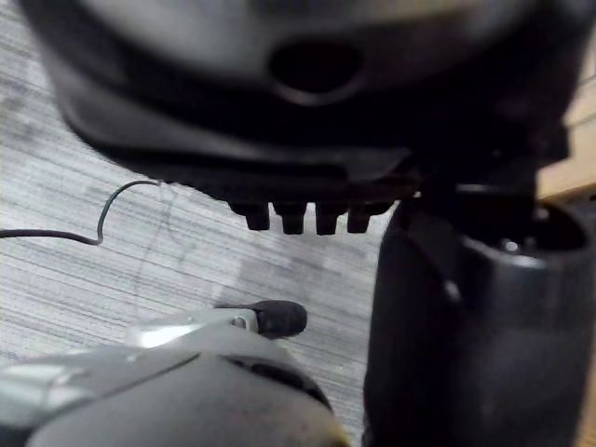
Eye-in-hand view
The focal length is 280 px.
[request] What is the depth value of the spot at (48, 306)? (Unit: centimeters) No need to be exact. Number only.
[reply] 54
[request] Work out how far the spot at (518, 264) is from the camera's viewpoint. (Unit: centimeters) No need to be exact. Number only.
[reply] 5
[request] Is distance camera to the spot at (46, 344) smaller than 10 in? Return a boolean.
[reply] false
